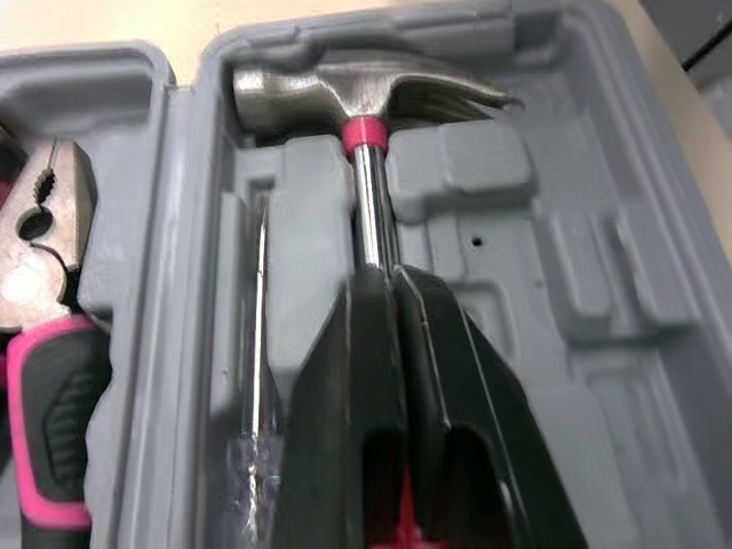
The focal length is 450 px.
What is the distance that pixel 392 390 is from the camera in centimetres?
6.1

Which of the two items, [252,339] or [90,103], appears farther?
[90,103]

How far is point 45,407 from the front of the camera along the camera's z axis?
0.093m

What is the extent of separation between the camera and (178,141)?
0.379ft

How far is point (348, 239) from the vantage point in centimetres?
10.4

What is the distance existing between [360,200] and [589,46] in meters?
0.079

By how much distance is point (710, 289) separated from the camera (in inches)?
3.73

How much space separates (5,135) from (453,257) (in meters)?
0.138

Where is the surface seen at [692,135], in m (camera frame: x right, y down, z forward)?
(0.093, -0.040, 0.127)

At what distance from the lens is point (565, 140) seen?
0.413 ft

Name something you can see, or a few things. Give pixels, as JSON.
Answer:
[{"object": "clear handle", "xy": [256, 471]}]

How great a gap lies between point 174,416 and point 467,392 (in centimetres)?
6.0

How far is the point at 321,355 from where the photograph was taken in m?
0.071

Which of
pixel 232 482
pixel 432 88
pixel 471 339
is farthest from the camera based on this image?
pixel 432 88

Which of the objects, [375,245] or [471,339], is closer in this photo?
[471,339]

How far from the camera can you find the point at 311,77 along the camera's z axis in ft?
0.399

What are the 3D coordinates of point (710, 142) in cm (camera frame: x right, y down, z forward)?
(9.7, -3.7, 12.6)

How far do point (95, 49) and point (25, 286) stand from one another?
0.073 meters
